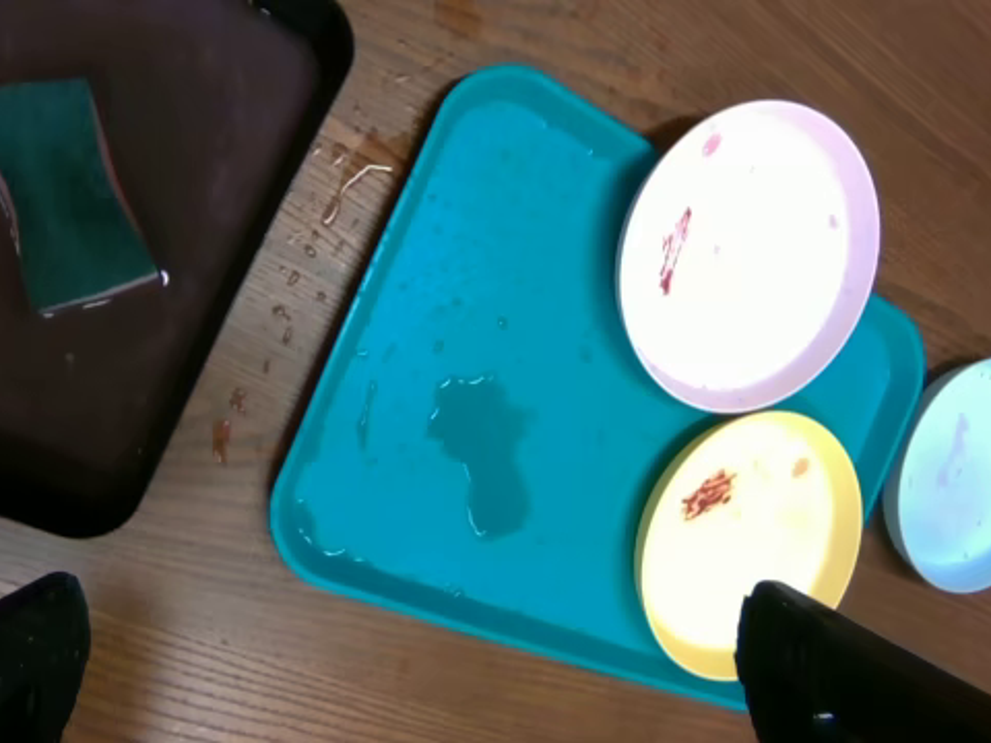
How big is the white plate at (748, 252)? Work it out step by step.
Real span: about 19.0 cm
Opposite edges: (677, 397), (820, 113)
Span in pixels = sqrt((820 - 677)^2 + (397 - 113)^2) = 318 px
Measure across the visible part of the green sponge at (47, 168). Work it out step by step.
Real span: about 9.3 cm
Opposite edges: (16, 83), (96, 298)
Span in pixels = sqrt((96 - 16)^2 + (298 - 83)^2) = 229 px
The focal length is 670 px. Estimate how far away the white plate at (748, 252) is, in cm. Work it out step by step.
Depth = focal length * real span / span in pixels = 670 * 19.0 / 318 = 40.0 cm
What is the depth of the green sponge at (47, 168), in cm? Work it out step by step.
Depth = focal length * real span / span in pixels = 670 * 9.3 / 229 = 27.2 cm
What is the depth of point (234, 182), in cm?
33.1
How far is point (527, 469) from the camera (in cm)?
40.5
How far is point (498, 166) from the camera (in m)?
0.373
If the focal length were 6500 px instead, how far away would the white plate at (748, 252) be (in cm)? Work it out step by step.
Depth = focal length * real span / span in pixels = 6500 * 19.0 / 318 = 388.4 cm
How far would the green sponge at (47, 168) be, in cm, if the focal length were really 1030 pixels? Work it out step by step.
Depth = focal length * real span / span in pixels = 1030 * 9.3 / 229 = 41.8 cm
